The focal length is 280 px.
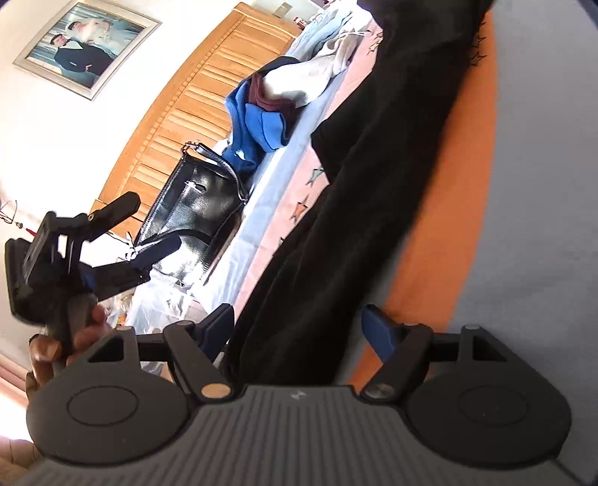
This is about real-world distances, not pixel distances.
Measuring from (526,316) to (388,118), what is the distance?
148 mm

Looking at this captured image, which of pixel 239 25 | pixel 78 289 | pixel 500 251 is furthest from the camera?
pixel 239 25

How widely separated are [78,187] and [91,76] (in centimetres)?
72.4

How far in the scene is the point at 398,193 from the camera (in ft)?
0.524

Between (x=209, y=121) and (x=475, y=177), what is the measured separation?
1504 mm

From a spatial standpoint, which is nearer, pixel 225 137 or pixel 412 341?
pixel 412 341

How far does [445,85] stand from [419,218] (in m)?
0.107

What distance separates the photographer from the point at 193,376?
0.061m

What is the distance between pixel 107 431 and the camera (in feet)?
0.120

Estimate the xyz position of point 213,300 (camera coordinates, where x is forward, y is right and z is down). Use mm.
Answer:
(458, -147, 99)

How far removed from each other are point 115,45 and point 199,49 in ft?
2.011

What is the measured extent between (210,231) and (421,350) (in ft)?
1.779

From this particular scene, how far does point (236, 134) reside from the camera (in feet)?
1.905

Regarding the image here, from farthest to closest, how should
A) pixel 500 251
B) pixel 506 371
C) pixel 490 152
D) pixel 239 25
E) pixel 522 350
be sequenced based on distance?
pixel 239 25 → pixel 490 152 → pixel 500 251 → pixel 522 350 → pixel 506 371

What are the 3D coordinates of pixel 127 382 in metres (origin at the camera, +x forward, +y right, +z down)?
(0.053, -0.043, 0.035)

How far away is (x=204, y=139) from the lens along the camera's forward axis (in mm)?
1353

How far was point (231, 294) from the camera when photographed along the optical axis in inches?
15.30

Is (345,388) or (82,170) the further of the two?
(82,170)

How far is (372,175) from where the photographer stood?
170 mm

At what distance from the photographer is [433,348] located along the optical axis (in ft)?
0.258

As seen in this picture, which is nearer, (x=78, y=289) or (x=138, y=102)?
(x=78, y=289)

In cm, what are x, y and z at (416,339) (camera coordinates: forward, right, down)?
(7.8, 3.7, 3.0)

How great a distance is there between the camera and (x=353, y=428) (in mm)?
46
